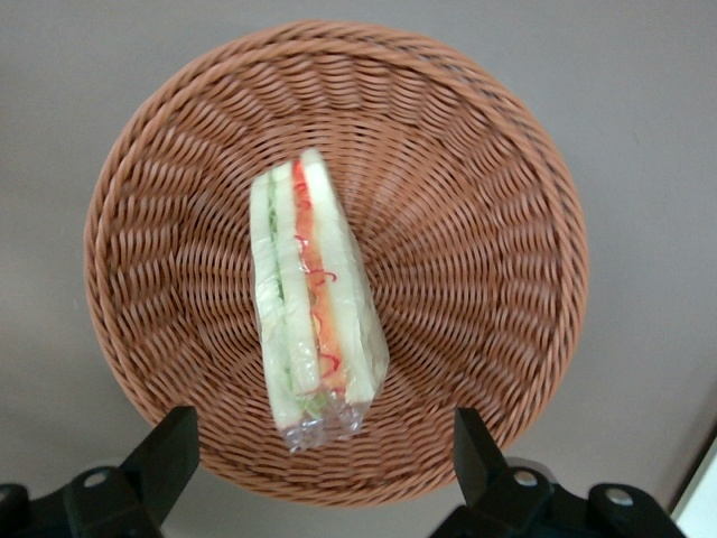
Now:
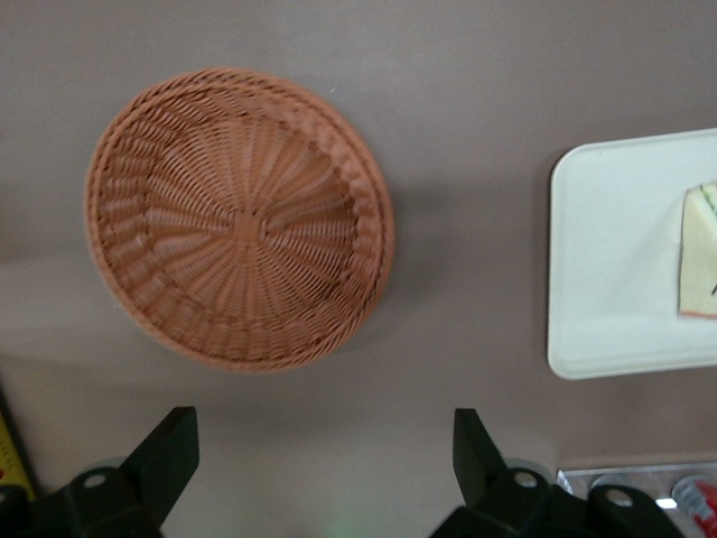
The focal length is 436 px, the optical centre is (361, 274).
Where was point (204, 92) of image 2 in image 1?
[392, 72]
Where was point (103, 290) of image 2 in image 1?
[69, 273]
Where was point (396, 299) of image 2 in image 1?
hidden
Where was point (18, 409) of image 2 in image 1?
out of view
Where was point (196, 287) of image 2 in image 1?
[214, 330]
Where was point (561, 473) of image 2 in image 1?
out of view
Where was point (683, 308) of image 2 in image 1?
out of view
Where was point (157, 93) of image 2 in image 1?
[322, 39]
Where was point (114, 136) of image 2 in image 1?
[220, 70]
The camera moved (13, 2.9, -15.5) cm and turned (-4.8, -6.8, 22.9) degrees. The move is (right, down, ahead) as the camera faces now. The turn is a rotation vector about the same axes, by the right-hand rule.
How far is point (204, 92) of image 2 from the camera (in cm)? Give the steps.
In image 1: (392, 72)
Lens distortion: small
With the camera's turn undone = (392, 72) rotated by (4.8, 6.8, -22.9) degrees = (353, 19)
Parallax in x = 353 - 204 = 149 px
Pixels from centre = 353 - 361 = -8 px
Depth = (focal length * move right - pixels from centre * move ahead) / parallax = (436 * 13 - (-8) * (-15.5)) / 149 = (5668 - 124) / 149 = 5544 / 149 = 37.2 cm
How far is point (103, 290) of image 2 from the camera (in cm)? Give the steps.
In image 1: (69, 273)
Lens distortion: small
With the camera's turn undone = (69, 273) rotated by (4.8, 6.8, -22.9) degrees = (153, 335)
Parallax in x = 153 - 103 = 50 px
Pixels from centre = 153 - 361 = -208 px
Depth = (focal length * move right - pixels from centre * move ahead) / parallax = (436 * 13 - (-208) * (-15.5)) / 50 = (5668 - 3224) / 50 = 2444 / 50 = 48.9 cm
